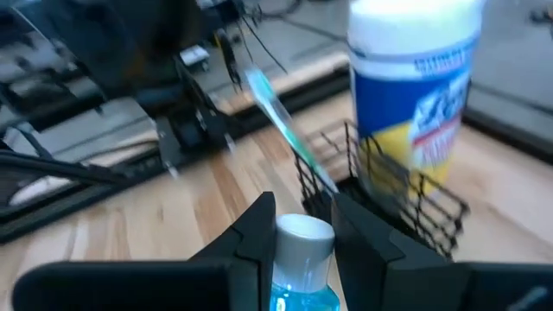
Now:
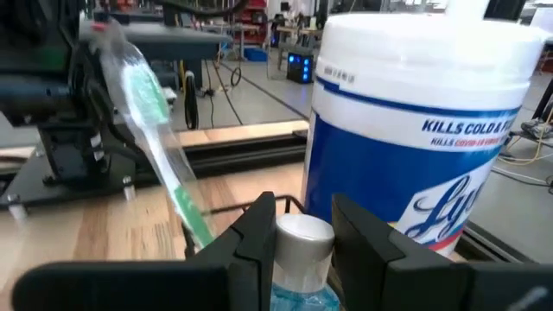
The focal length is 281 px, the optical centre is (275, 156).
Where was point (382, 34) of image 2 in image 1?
[383, 22]
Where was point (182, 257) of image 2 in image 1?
[283, 176]
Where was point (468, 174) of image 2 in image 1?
[449, 85]
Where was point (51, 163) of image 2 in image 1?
[178, 138]
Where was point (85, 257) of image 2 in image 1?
[225, 187]
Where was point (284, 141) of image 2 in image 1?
[328, 78]
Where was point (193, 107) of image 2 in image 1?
[233, 63]
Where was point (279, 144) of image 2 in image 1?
[324, 81]
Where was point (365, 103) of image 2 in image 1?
[381, 60]
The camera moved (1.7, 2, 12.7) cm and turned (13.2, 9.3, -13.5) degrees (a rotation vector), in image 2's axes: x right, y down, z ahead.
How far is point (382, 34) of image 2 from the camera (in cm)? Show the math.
Match in image 1: (383, 22)
Lens distortion: small
Without the rotation = (383, 22) rotated by (-13.2, -9.3, 13.5) degrees = (346, 119)
Shift in y = 119 - 34 = 85 px
Pixels from centre = 119 - 156 = -37 px
Depth = (focal length * move down - pixels from centre * move ahead) / shift = (281 * 2 - (-37) * 12.7) / 85 = (562 - (-469.9)) / 85 = 1031.9 / 85 = 12.1 cm
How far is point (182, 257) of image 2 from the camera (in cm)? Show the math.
Match in image 1: (283, 176)
Lens distortion: small
Without the rotation = (283, 176) rotated by (-13.2, -9.3, 13.5) degrees = (224, 239)
Shift in x = 224 - 182 = 42 px
Pixels from centre = 224 - 275 = -51 px
Depth = (focal length * move right - pixels from centre * move ahead) / shift = (281 * 1.7 - (-51) * 12.7) / 42 = (477.7 - (-647.7)) / 42 = 1125.4 / 42 = 26.8 cm
